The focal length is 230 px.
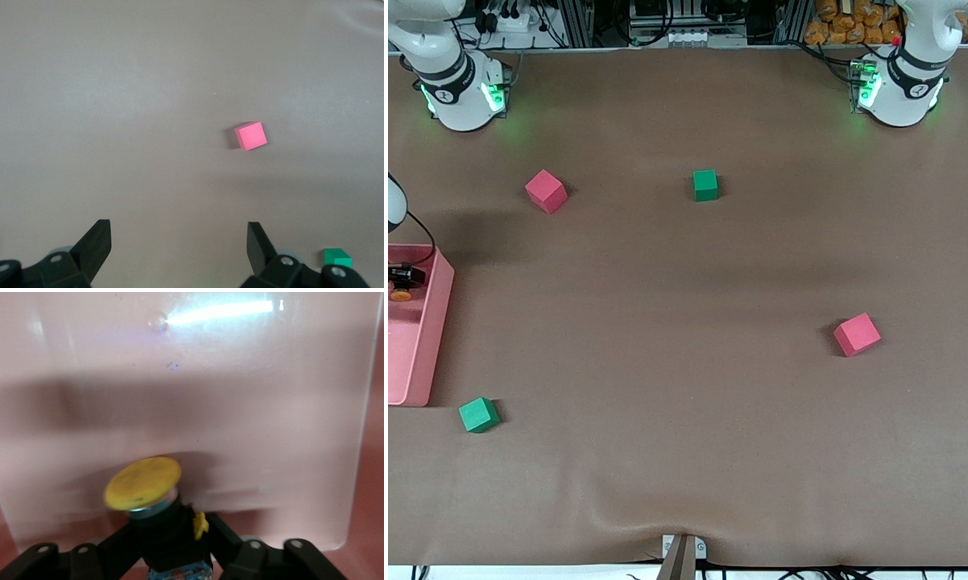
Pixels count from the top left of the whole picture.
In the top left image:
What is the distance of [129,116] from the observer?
2.132ft

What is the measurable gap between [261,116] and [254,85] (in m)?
0.087

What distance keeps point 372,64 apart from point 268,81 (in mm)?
292

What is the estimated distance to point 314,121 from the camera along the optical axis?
657 mm

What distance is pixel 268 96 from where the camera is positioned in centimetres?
64.7

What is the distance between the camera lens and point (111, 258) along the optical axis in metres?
0.701

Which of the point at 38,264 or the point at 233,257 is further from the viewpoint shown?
the point at 233,257

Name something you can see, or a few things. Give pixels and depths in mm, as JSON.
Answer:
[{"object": "green cube", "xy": [336, 258], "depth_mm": 654}, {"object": "pink cube", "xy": [251, 135], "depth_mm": 600}]

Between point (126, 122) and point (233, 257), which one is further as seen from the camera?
point (233, 257)

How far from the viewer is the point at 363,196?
2.249 ft

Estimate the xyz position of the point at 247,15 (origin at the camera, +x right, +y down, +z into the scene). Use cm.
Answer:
(14.4, -35.2, 62.0)

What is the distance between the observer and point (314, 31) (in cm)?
62.6

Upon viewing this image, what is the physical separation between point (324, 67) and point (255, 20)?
0.756 feet

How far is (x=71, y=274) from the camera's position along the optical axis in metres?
0.098

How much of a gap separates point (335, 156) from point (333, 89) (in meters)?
0.192

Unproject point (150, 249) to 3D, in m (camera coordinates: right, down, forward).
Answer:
(-0.131, 0.310, 0.698)

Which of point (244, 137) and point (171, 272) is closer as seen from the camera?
point (244, 137)

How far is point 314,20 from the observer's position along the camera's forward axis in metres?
0.623
